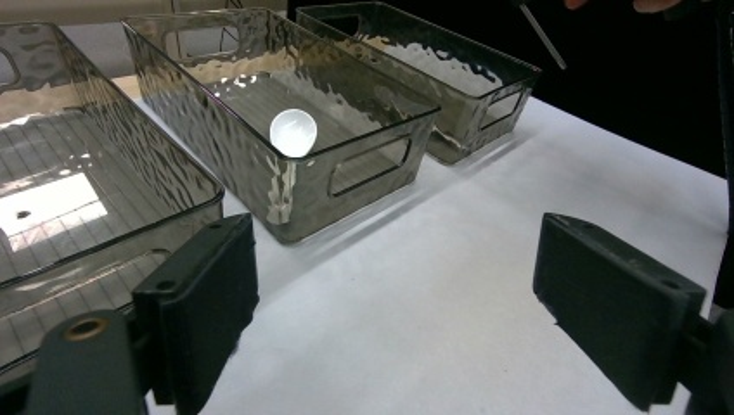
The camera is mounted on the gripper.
### How far into the scene is point [338, 338], counting from the camera?
Around 22.2 cm.

### How far into the scene is point [194, 121], counting from the camera?
Around 29.9 cm.

### How far into the scene is point [158, 75], counting from the camera?
Around 31.9 cm.

### How far into the scene is point [501, 163], counting from the camera?
Around 40.6 cm.

### How far into the scene is point [210, 192], counting from the camera?
Around 20.0 cm.

### How far into the scene is point [523, 175], counting from the camera?
Around 39.5 cm.

### Measure the straight-line distance from point [194, 121] to point [338, 338].
Around 20.4 cm.

### Guess how far point [364, 388] is from the lens.
Around 20.3 cm.

